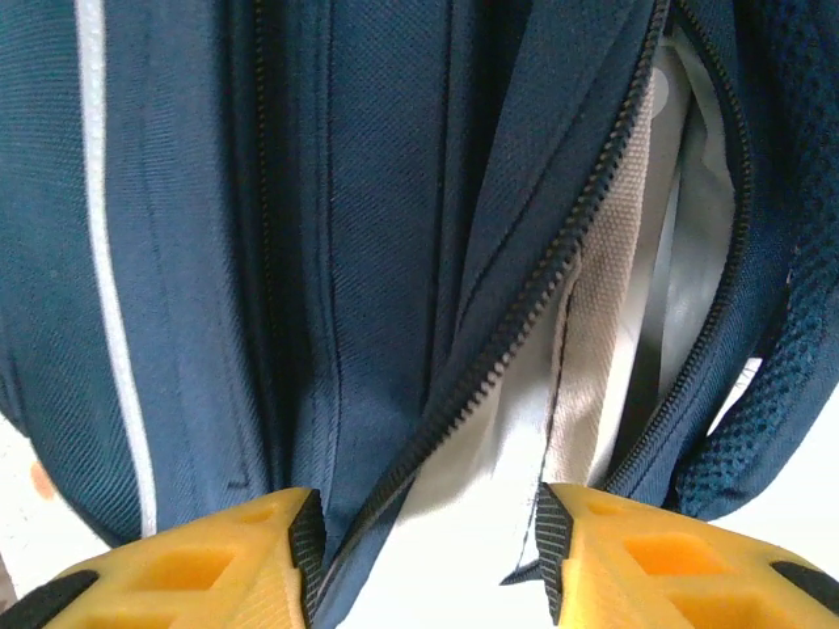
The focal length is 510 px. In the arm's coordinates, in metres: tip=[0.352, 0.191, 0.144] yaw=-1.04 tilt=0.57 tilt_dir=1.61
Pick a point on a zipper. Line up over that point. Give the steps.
Zipper: at (546, 278)
Spot straight below the gripper: (469, 468)
Offset right in the image ≈ 0.018 m
Offset up in the image ≈ 0.043 m
Image right, in the arm's axes = (cos(yaw), sin(yaw)) = (cos(-1.04), sin(-1.04)) = (0.506, -0.862)
Image up, in the arm's axes = (-sin(yaw), cos(yaw)) = (0.862, 0.506)
Move = offset right × image right + offset up × image up = 0.018 × (0.506, -0.862) + 0.043 × (0.862, 0.506) = (0.046, 0.006) m
Target = tip + move = (0.352, 0.191) + (0.046, 0.006) = (0.398, 0.197) m
Distance to move = √(0.046² + 0.006²) = 0.046 m
Lined up before moving (within 0.02 m)? 0.046 ≥ 0.02, so no
